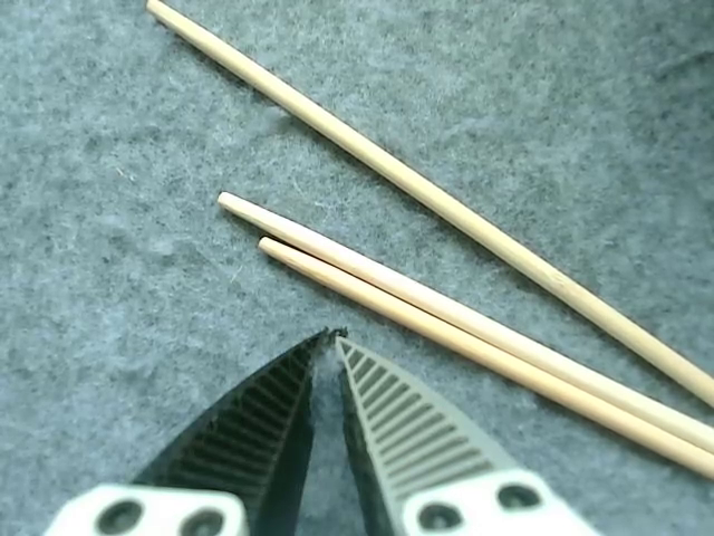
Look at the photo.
Of the spot at [633, 131] and the spot at [257, 400], the more distant from the viewpoint is the spot at [633, 131].
The straight-line distance between the spot at [218, 344] and the spot at [461, 361] is 7 cm.
In camera coordinates, the spot at [320, 238] has a depth of 13 cm.
The 3D distance between the spot at [633, 131] and the spot at [15, 401] comes to 18 cm.
The depth at the spot at [461, 361] is 13 cm.
